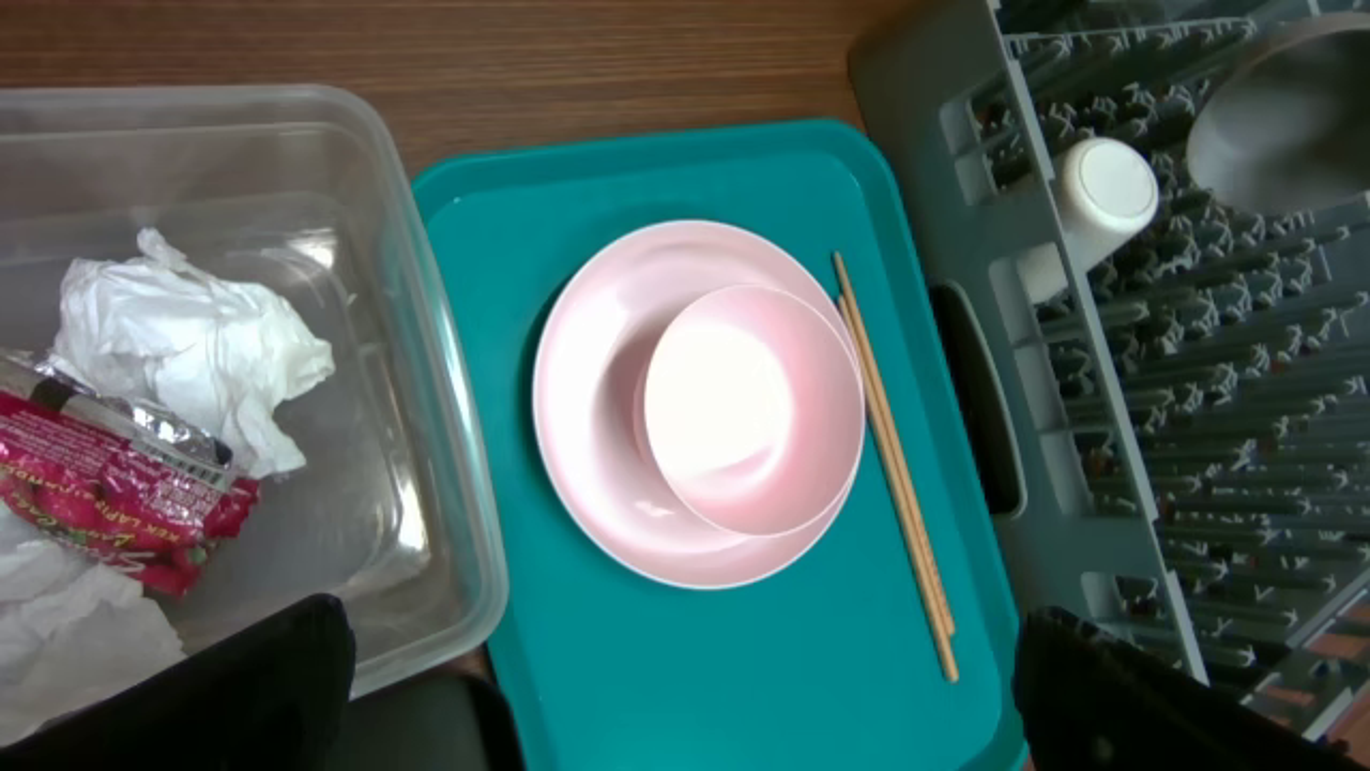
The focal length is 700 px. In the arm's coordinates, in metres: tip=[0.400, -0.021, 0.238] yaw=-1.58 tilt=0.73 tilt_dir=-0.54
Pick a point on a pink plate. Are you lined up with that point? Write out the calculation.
Pink plate: at (589, 429)
Going straight down, the gripper lands at: (498, 552)
Error right in the picture ≈ 0.057 m
Error up in the picture ≈ 0.051 m
Picture right, in the arm's axes = (cos(yaw), sin(yaw)) = (cos(-1.58), sin(-1.58)) = (-0.009, -1.000)
Picture up, in the arm's axes = (-sin(yaw), cos(yaw)) = (1.000, -0.009)
Move = error right × picture right + error up × picture up = 0.057 × (-0.009, -1.000) + 0.051 × (1.000, -0.009) = (0.050, -0.057) m
New position = tip + move = (0.400, -0.021) + (0.050, -0.057) = (0.450, -0.078) m
Length of the move = √(0.050² + (-0.057)²) = 0.076 m
Lined up (within 0.02 m)? 0.076 ≥ 0.02, so no
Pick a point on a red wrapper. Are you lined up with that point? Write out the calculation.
Red wrapper: at (108, 504)
Going straight down, the gripper lands at: (498, 552)
Error right in the picture ≈ -0.118 m
Error up in the picture ≈ 0.015 m
Picture right, in the arm's axes = (cos(yaw), sin(yaw)) = (cos(-1.58), sin(-1.58)) = (-0.009, -1.000)
Picture up, in the arm's axes = (-sin(yaw), cos(yaw)) = (1.000, -0.009)
Move = error right × picture right + error up × picture up = -0.118 × (-0.009, -1.000) + 0.015 × (1.000, -0.009) = (0.016, 0.118) m
New position = tip + move = (0.400, -0.021) + (0.016, 0.118) = (0.416, 0.097) m
Length of the move = √(0.016² + 0.118²) = 0.119 m
Lined up (within 0.02 m)? 0.119 ≥ 0.02, so no
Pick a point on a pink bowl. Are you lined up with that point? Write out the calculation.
Pink bowl: at (748, 407)
Going straight down, the gripper lands at: (498, 552)
Error right in the picture ≈ 0.143 m
Error up in the picture ≈ 0.066 m
Picture right, in the arm's axes = (cos(yaw), sin(yaw)) = (cos(-1.58), sin(-1.58)) = (-0.009, -1.000)
Picture up, in the arm's axes = (-sin(yaw), cos(yaw)) = (1.000, -0.009)
Move = error right × picture right + error up × picture up = 0.143 × (-0.009, -1.000) + 0.066 × (1.000, -0.009) = (0.065, -0.144) m
New position = tip + move = (0.400, -0.021) + (0.065, -0.144) = (0.465, -0.165) m
Length of the move = √(0.065² + (-0.144)²) = 0.158 m
Lined up (within 0.02 m)? 0.158 ≥ 0.02, so no
